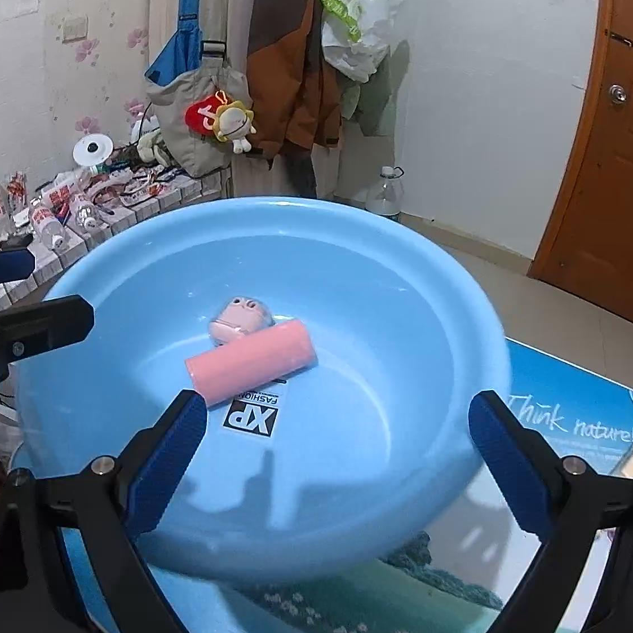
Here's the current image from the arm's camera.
Prompt: Is the width of the pink cylinder at <281, 349> over 3 in? (Y/N)
Response: N

Prompt: where is the small pink toy at <244, 316> relative to the pink cylinder at <281, 349> in camera left/right, up/down, forward/back terms? Answer in inches.
Response: left: 1.2 in, up: 0.8 in, forward: 0.8 in

